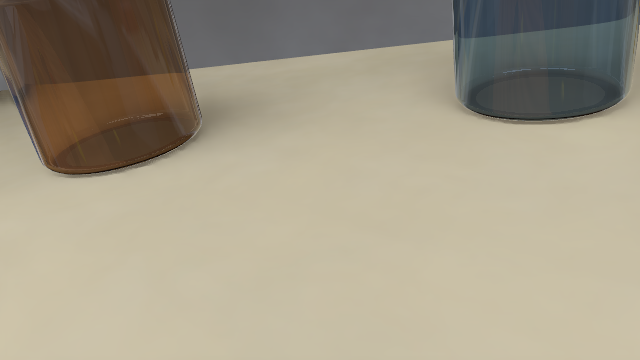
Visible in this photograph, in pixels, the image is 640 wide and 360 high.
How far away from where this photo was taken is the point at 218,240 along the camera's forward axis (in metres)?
0.192

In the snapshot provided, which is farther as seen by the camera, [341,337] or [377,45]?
[377,45]

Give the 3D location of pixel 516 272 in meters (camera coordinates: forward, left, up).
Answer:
(0.148, -0.059, -0.028)

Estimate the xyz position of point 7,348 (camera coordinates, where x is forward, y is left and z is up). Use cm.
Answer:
(15.3, 9.7, -5.2)

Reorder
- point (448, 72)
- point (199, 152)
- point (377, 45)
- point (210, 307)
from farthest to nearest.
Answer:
point (377, 45), point (448, 72), point (199, 152), point (210, 307)

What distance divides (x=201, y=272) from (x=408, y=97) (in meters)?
0.192

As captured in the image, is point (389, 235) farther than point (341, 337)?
Yes

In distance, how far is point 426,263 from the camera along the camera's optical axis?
0.159 meters

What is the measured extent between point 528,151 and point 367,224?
0.287 ft

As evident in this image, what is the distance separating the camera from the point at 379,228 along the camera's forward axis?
18.2 cm

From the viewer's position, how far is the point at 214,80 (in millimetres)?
447

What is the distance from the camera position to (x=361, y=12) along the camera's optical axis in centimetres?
107.8

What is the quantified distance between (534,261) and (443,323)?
0.129ft

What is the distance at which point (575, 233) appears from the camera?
0.527ft

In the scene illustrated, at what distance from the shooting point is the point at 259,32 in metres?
1.146

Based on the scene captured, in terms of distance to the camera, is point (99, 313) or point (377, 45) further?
point (377, 45)

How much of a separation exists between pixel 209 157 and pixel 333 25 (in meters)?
0.899

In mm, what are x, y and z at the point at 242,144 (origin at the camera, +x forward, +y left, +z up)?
(285, 45, 21)

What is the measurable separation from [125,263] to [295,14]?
100.8 centimetres

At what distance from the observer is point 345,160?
0.792ft

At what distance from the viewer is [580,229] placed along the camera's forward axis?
0.162m

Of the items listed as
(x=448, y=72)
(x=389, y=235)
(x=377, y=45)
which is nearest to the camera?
(x=389, y=235)

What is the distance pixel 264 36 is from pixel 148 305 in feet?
3.474
